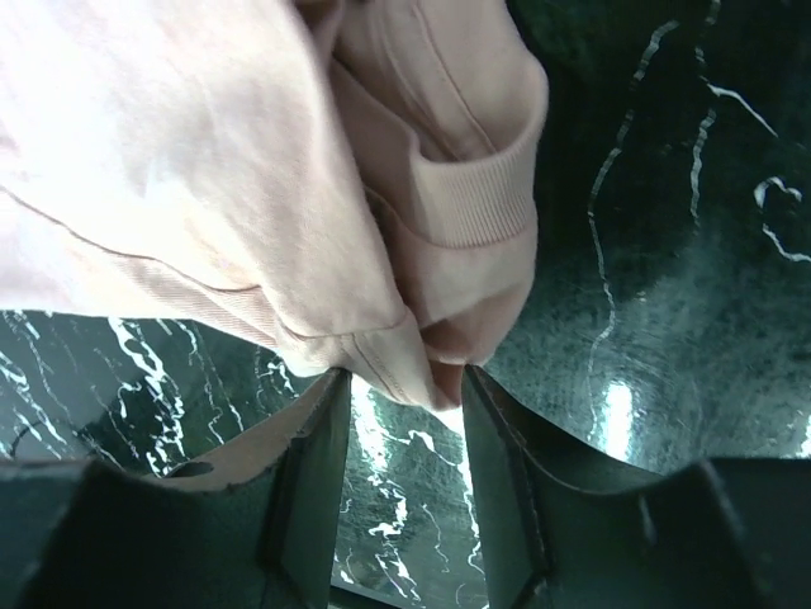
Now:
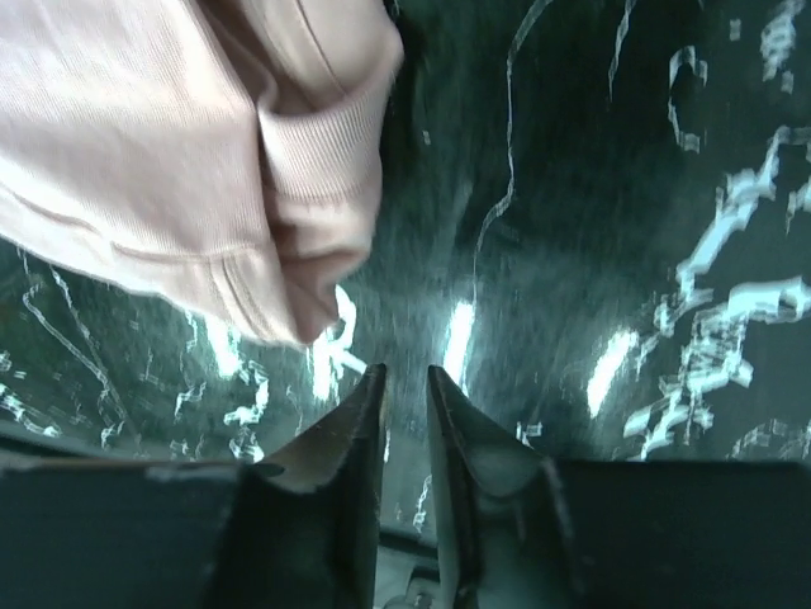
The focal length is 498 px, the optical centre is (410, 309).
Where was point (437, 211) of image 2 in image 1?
[544, 341]
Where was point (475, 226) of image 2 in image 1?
[584, 353]
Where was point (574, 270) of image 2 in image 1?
[697, 390]
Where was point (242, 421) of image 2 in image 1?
[385, 533]
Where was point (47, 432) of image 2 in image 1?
hidden
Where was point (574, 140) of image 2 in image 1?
[669, 269]
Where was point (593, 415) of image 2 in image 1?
hidden
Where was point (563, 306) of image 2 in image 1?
[692, 426]
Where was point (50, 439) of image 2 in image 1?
hidden
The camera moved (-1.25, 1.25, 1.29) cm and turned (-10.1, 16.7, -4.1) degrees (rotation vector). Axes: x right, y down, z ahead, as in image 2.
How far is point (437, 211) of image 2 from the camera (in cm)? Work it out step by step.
Match in image 1: (544, 341)
Lens distortion: small
With the camera's turn undone = (544, 341) rotated by (10.1, -16.7, 4.1) degrees = (396, 257)
Disparity in y = 257 - 211 = 46 px
Pixels from centre = 257 - 309 = -52 px
Depth = (focal length * move down - pixels from centre * move ahead) / disparity = (498 * 1.25 - (-52) * 1.29) / 46 = (622.5 - (-67.08)) / 46 = 689.58 / 46 = 15.0 cm
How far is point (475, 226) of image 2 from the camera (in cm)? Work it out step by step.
Match in image 1: (584, 353)
Lens distortion: small
With the camera's turn undone = (584, 353) rotated by (10.1, -16.7, 4.1) degrees = (432, 271)
Disparity in y = 271 - 226 = 45 px
Pixels from centre = 271 - 309 = -38 px
Depth = (focal length * move down - pixels from centre * move ahead) / disparity = (498 * 1.25 - (-38) * 1.29) / 45 = (622.5 - (-49.02)) / 45 = 671.52 / 45 = 14.9 cm
